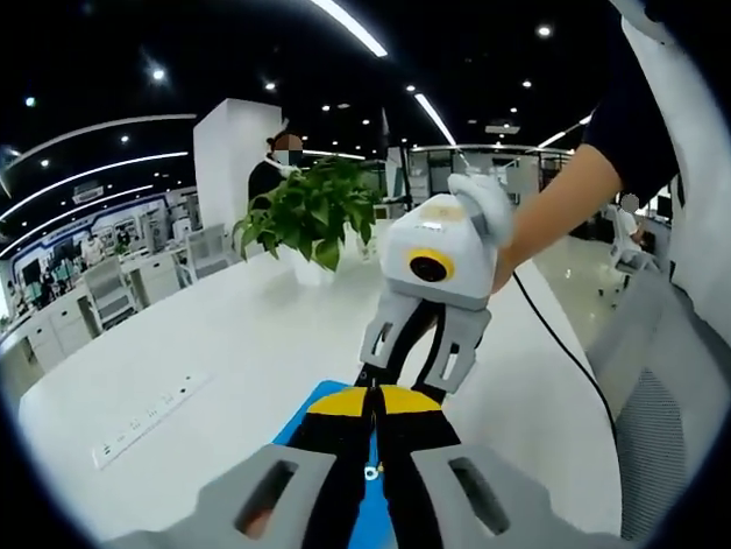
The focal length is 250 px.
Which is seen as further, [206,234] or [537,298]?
[206,234]

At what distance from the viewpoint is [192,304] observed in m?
0.626

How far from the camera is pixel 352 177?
59.0cm

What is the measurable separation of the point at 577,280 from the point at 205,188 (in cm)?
529.4

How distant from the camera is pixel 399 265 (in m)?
0.152

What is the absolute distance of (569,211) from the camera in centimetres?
17.0

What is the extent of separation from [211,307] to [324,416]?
67.3 cm

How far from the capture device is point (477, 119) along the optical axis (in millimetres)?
4256

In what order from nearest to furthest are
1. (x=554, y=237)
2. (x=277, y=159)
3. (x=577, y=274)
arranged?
1. (x=554, y=237)
2. (x=277, y=159)
3. (x=577, y=274)

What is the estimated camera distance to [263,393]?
0.297 m

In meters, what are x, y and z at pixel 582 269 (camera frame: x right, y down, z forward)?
(3.179, -0.073, 2.559)

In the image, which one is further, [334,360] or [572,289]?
[572,289]

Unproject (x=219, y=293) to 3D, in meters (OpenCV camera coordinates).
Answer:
(-0.474, 0.060, 0.696)

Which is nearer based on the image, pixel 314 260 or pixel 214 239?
pixel 314 260

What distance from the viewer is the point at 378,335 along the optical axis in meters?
0.176

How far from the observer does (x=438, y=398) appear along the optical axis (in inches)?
5.47

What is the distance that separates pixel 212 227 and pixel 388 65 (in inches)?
123.30

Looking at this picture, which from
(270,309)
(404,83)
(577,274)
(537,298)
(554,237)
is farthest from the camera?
(404,83)

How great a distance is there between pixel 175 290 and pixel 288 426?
2.563 m

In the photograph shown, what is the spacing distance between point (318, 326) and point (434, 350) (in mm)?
340

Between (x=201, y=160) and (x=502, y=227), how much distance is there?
13.116 feet

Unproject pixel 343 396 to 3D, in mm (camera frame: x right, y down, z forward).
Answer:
(-10, 53, 98)

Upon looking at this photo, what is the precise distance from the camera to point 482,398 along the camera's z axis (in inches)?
9.88
